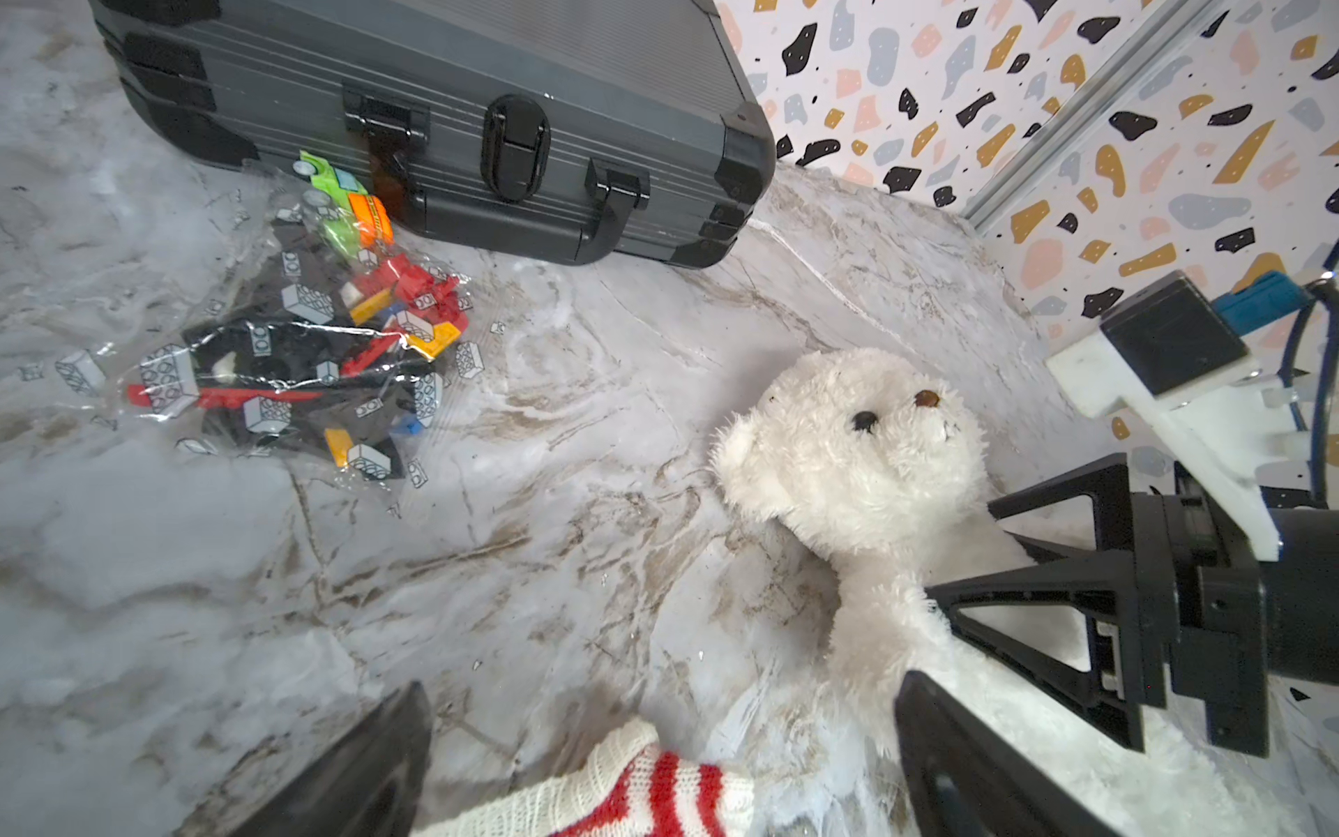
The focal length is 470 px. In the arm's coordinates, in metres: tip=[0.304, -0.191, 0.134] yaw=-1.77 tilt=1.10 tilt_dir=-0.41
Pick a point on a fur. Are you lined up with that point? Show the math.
Fur: at (881, 495)
Where the gripper would land if lowered vertically: (536, 748)
Offset right in the image: about 0.150 m
Offset up in the image: about 0.102 m
Image right, in the arm's axes = (cos(yaw), sin(yaw)) = (cos(-1.77), sin(-1.77)) = (-0.198, -0.980)
Image up, in the arm's axes = (-sin(yaw), cos(yaw)) = (0.980, -0.198)
Move = offset right * image right + offset up * image up = 0.150 * (-0.198, -0.980) + 0.102 * (0.980, -0.198) = (0.070, -0.167) m
Goal = tip + move = (0.304, -0.191) + (0.070, -0.167) = (0.374, -0.358) m
Length of the move = sqrt(0.070^2 + (-0.167)^2) = 0.181 m
Lined up (within 0.02 m)? 0.181 >= 0.02, so no
